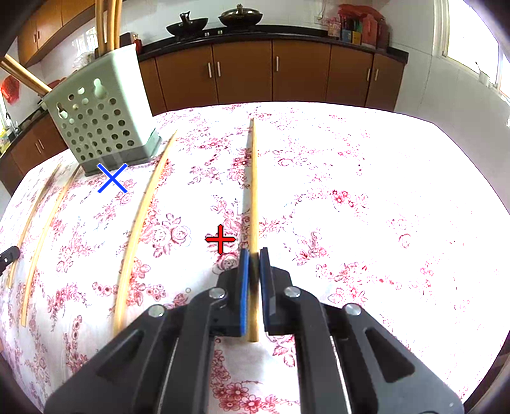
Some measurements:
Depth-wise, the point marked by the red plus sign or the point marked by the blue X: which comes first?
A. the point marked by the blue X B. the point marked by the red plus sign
B. the point marked by the red plus sign
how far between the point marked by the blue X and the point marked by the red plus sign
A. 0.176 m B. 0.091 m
A. 0.176 m
